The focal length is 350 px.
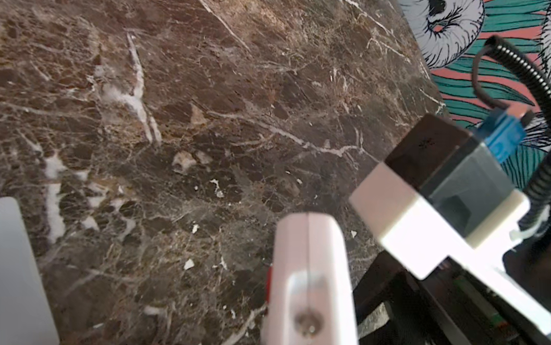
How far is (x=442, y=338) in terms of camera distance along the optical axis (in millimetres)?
182

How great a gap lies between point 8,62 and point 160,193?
89 mm

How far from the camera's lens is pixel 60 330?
0.152 m

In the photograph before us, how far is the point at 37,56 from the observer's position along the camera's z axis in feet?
0.625

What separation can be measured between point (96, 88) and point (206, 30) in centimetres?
11.1

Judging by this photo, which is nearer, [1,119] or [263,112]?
[1,119]

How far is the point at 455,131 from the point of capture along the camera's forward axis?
10.8cm

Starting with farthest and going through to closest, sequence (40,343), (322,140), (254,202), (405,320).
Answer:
(322,140) → (254,202) → (405,320) → (40,343)

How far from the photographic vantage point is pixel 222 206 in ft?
0.744

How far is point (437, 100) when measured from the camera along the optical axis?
64.9cm

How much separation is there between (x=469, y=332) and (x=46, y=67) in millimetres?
232

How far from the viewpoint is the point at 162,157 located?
0.213m

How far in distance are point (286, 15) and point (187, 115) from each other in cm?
19.7

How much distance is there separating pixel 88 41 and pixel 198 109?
0.070 metres

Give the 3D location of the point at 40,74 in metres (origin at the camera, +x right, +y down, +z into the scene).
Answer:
(-0.116, -0.045, 0.188)

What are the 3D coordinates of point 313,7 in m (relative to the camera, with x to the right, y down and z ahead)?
(0.048, -0.188, 0.433)

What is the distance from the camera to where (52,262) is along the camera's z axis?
0.523 feet

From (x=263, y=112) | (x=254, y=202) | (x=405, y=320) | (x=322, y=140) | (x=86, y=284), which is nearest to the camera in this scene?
(x=86, y=284)

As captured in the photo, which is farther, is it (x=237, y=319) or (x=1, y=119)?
(x=237, y=319)

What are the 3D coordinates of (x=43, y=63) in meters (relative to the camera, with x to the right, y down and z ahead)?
(-0.116, -0.051, 0.191)

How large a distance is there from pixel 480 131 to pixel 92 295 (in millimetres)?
173

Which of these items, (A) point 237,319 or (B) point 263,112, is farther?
(B) point 263,112

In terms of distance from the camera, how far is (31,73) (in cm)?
18.5
